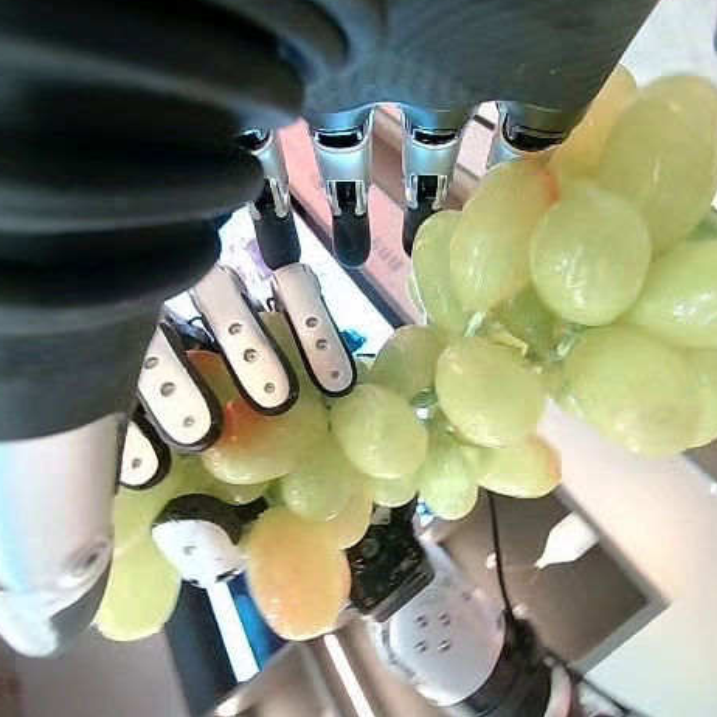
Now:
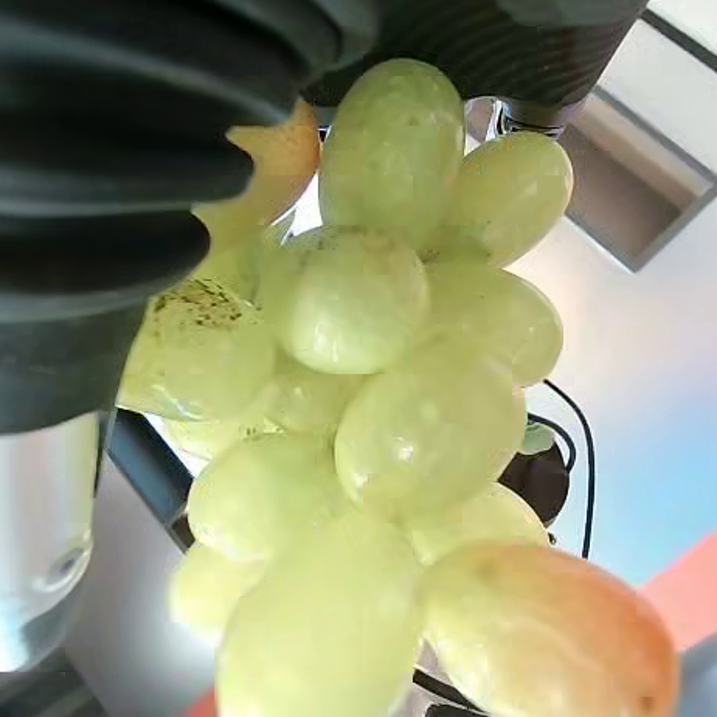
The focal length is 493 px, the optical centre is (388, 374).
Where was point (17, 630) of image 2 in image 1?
on the gripper
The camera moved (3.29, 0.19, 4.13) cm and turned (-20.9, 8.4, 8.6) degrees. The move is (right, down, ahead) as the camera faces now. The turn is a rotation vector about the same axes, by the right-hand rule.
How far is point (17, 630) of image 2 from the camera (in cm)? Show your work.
Match in image 1: it moves with the camera, so can't triangulate
Estimated depth ≈ 7.2 cm
